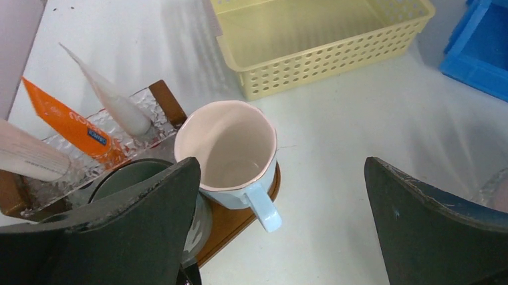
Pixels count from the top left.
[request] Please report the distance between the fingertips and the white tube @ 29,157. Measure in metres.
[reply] 0.25
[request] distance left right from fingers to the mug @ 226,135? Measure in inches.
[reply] left: 2
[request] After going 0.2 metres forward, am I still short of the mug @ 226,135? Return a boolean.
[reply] false
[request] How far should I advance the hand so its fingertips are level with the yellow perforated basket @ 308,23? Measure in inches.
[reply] 15
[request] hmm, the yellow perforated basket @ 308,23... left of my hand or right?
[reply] right
